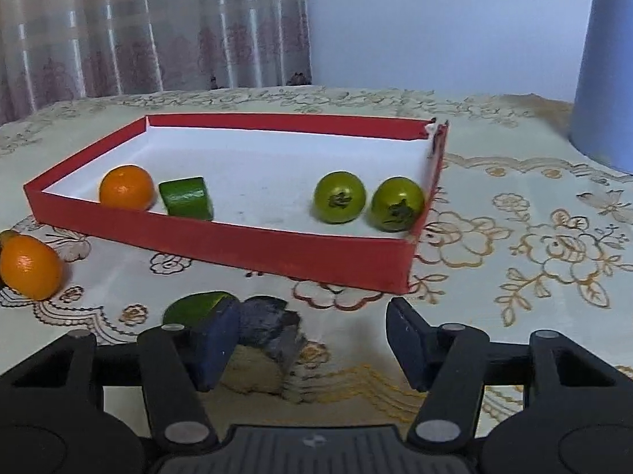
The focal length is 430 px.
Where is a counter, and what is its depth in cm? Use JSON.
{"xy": [574, 281], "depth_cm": 21.4}
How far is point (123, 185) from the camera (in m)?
0.29
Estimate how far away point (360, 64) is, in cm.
122.0
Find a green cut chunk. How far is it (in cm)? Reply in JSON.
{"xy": [187, 197], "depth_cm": 27.5}
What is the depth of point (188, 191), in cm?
27.7
